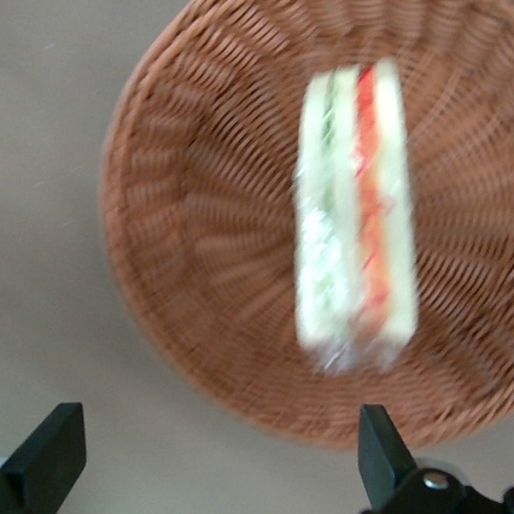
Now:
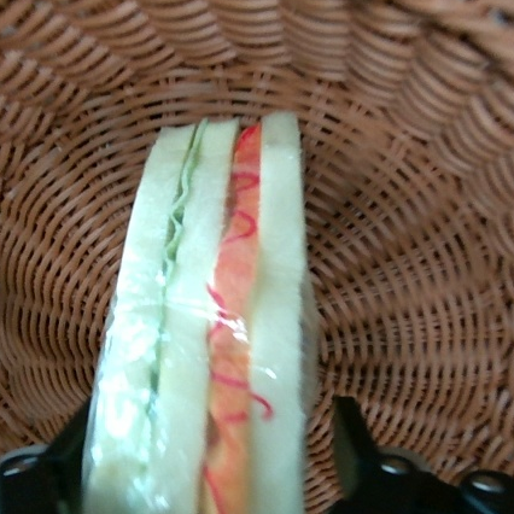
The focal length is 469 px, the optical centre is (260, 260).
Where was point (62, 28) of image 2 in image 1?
[256, 21]
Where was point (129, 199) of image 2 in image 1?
[282, 124]
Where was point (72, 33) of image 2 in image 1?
[262, 23]
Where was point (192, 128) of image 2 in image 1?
[330, 74]
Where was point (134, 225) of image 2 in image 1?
[304, 127]
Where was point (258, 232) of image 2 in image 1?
[376, 124]
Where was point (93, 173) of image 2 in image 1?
[258, 112]
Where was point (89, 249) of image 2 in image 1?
[255, 159]
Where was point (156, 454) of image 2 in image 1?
[336, 229]
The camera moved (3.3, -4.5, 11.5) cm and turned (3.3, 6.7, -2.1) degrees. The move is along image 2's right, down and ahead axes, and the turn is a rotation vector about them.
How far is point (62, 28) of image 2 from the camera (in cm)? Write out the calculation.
Match in image 1: (256, 21)
Lens distortion: small
Corrected for the turn = (256, 21) rotated by (-3.3, -6.7, 2.1) degrees = (210, 52)
Parallax in x = 210 - 62 = 148 px
Pixels from centre = 210 - 260 = -50 px
Depth = (focal length * move right - pixels from centre * move ahead) / parallax = (469 * 3.3 - (-50) * 11.5) / 148 = (1547.7 - (-575)) / 148 = 2122.7 / 148 = 14.3 cm
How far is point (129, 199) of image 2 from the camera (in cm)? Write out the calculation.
Match in image 1: (282, 124)
Lens distortion: small
Corrected for the turn = (282, 124) rotated by (-3.3, -6.7, 2.1) degrees = (232, 153)
Parallax in x = 232 - 129 = 103 px
Pixels from centre = 232 - 260 = -28 px
Depth = (focal length * move right - pixels from centre * move ahead) / parallax = (469 * 3.3 - (-28) * 11.5) / 103 = (1547.7 - (-322)) / 103 = 1869.7 / 103 = 18.2 cm
